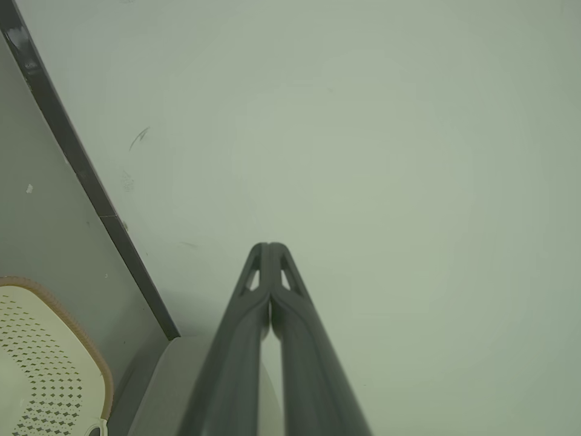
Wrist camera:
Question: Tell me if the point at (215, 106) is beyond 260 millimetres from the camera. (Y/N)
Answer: Y

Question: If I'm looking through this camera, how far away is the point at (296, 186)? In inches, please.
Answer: Looks like 22.1 inches.

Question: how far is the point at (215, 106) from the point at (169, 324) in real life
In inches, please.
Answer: roughly 25.1 inches

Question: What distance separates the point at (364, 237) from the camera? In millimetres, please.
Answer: Roughly 617 millimetres from the viewpoint.

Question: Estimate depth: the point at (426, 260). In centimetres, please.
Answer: Somewhere near 63.4 centimetres.

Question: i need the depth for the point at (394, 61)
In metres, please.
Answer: The depth is 0.436 metres.

